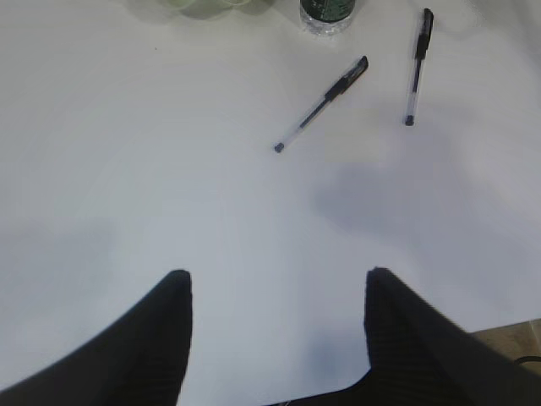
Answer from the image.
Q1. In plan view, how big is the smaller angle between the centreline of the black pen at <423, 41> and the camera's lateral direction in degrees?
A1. 76

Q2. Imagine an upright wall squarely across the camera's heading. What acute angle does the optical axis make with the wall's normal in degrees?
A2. 75

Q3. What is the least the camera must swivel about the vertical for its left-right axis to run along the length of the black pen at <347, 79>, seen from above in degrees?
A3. 46

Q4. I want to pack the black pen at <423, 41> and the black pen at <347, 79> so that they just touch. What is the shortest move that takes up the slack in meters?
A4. 0.05

